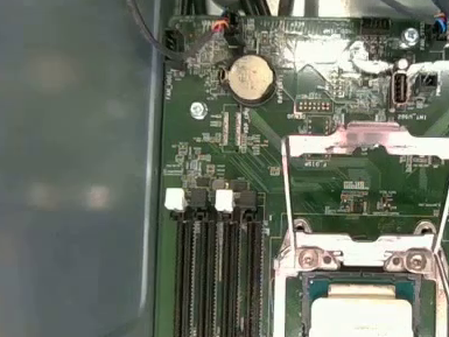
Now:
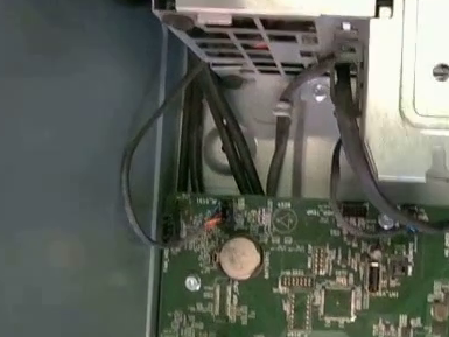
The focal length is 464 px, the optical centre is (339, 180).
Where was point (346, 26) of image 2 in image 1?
out of view
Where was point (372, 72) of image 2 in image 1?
out of view
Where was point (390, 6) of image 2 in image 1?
out of view
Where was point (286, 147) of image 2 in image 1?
out of view
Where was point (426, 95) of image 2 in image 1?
out of view
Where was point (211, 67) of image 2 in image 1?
out of view
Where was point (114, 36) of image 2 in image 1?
out of view
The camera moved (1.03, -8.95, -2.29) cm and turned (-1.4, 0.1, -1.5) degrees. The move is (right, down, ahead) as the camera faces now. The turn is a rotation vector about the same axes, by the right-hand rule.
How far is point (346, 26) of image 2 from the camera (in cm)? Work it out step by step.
In image 1: out of view, so can't triangulate
Estimated depth ≈ 16.1 cm
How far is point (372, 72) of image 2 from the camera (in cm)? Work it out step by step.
In image 1: out of view, so can't triangulate
Estimated depth ≈ 15.1 cm
